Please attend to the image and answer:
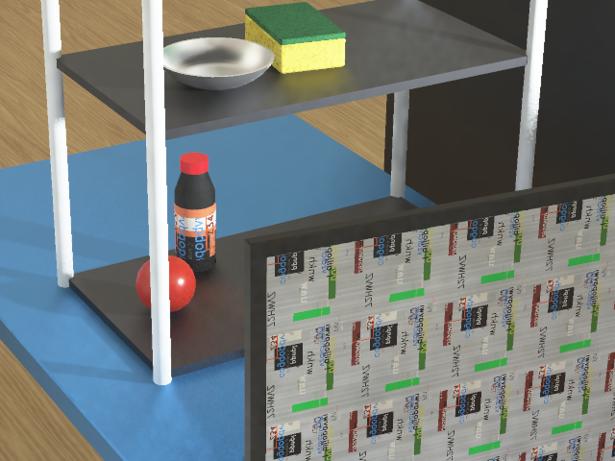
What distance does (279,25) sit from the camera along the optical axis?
158.9cm

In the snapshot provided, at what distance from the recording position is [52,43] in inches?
62.49

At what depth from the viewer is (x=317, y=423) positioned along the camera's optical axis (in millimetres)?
864

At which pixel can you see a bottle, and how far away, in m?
[195,213], 1.693 m

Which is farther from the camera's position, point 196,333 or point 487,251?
point 196,333

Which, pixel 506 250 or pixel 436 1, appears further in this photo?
pixel 436 1

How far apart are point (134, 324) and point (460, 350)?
30.65 inches

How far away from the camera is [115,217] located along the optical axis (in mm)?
1867

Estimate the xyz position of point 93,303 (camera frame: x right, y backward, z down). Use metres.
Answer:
(-0.223, -1.656, 0.076)

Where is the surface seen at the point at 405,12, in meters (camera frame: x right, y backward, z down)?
(0.109, -1.747, -0.240)

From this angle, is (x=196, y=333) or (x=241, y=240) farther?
(x=241, y=240)

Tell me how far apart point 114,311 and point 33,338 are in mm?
89

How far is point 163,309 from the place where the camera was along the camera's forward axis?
1.495 m

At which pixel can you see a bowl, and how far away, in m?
(216,61), 1.576 m

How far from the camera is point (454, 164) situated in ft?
7.135

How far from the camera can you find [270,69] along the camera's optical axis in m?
1.577

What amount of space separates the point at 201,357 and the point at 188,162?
23.0cm

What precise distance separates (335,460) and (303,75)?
2.423ft

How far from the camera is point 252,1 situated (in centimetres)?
539.8
